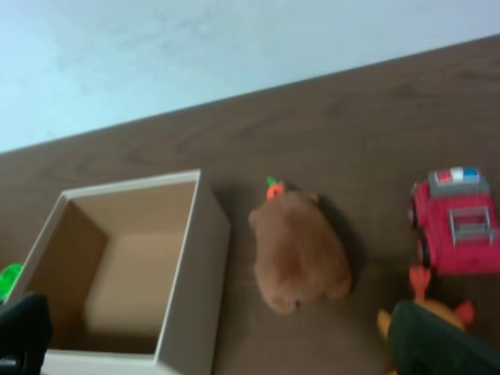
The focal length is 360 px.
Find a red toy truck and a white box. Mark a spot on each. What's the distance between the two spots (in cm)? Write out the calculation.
Red toy truck: pixel (464, 246), depth ≈ 26.3 cm
White box: pixel (141, 227), depth ≈ 45.8 cm
Difference across the image ≈ 28.1 cm
Depth difference = 45.8 - 26.3 = 19.5 cm
Straight-line distance = √(difference across the image² + depth difference²) = √(28.1² + 19.5²) = 34.2 cm
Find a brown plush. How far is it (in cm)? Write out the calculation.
Pixel: (301, 266)
Edges: (279, 195), (311, 300)
Span in pixels = √((311 - 279)² + (300 - 195)²) = 110 px
Actual span ≈ 9.5 cm
Distance = focal length × actual span / span in pixels = 360 × 9.5 / 110 = 31.1 cm
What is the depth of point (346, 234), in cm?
36.8
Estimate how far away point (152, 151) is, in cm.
58.4
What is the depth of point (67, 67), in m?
0.60
